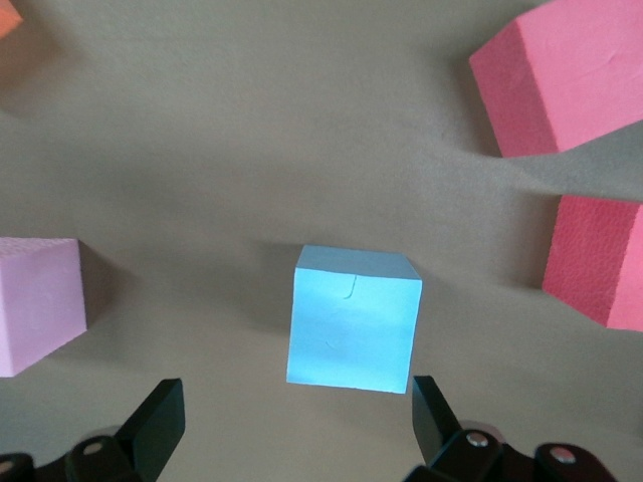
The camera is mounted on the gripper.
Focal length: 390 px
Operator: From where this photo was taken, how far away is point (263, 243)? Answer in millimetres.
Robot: 240 mm or so.
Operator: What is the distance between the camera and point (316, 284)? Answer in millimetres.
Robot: The camera is 181 mm from point (316, 284).
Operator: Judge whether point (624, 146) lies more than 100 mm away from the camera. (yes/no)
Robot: Yes.
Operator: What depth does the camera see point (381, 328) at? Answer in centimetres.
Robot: About 18.5 cm from the camera.
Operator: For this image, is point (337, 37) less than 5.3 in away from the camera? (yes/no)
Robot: No.
